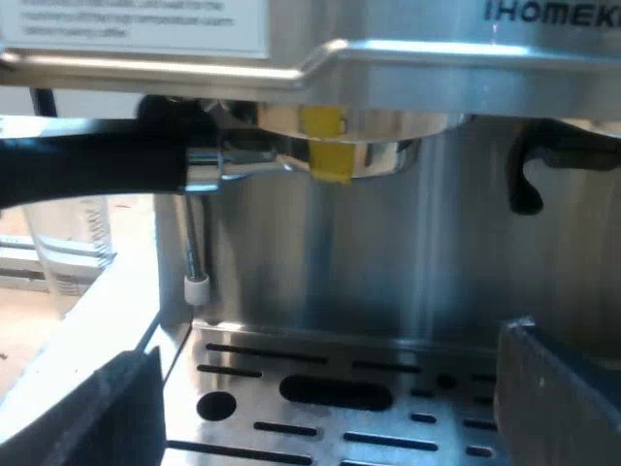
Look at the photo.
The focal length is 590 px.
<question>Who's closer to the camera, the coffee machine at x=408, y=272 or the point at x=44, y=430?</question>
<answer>point at x=44, y=430</answer>
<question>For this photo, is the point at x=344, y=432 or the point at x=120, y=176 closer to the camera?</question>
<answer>point at x=120, y=176</answer>
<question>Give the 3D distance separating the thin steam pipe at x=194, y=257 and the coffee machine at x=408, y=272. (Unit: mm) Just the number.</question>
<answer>110</answer>
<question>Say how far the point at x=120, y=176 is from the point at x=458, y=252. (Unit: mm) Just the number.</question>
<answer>171</answer>
